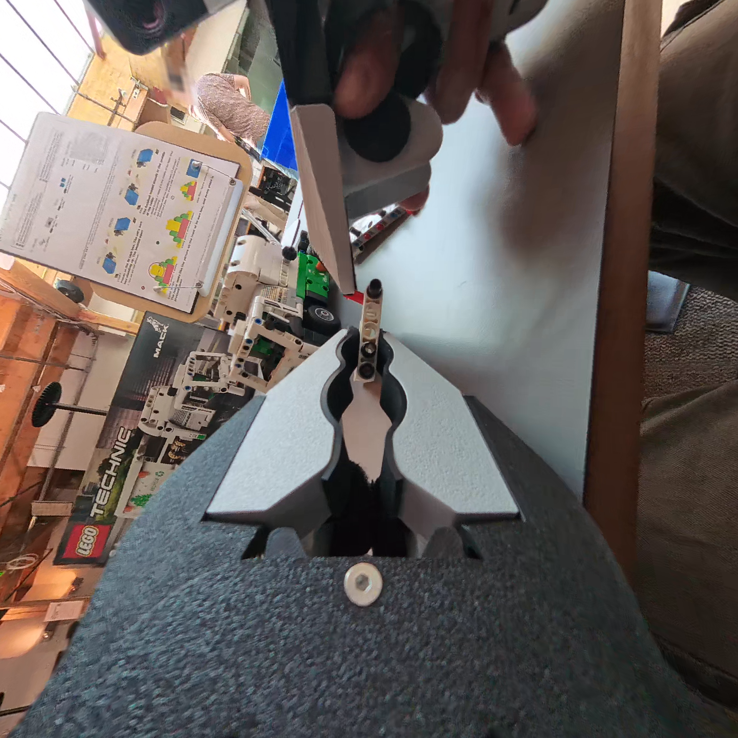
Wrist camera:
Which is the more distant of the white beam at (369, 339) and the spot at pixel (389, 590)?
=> The white beam at (369, 339) is farther.
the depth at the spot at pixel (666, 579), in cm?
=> Looks like 17.7 centimetres.
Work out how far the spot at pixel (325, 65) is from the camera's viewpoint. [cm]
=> The depth is 10.4 centimetres.
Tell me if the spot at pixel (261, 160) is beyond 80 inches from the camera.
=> Yes.
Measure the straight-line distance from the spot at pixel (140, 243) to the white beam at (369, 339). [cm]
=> Close to 64.8 centimetres.
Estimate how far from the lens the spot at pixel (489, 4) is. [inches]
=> The camera is 4.7 inches from the spot at pixel (489, 4).
